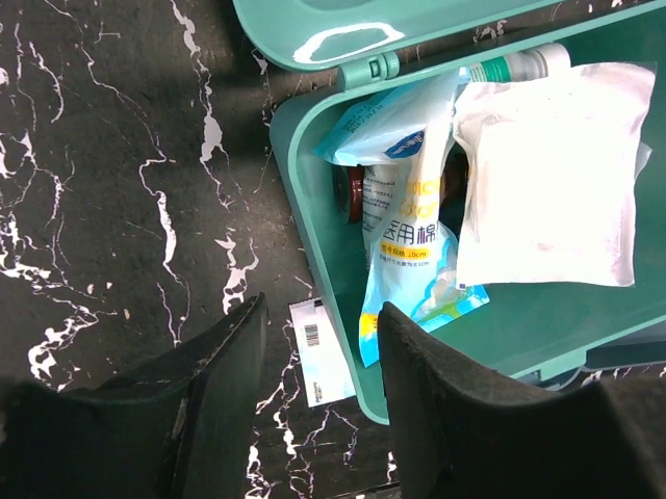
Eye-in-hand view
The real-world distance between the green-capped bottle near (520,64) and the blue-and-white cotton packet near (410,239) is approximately 125 millimetres.
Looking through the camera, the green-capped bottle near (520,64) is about 228 millimetres away.
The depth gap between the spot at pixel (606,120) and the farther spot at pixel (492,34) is 74 millimetres.
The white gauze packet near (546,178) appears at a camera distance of 196 millimetres.
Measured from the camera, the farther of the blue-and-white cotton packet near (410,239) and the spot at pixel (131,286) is the spot at pixel (131,286).
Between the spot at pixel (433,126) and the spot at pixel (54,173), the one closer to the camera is the spot at pixel (433,126).
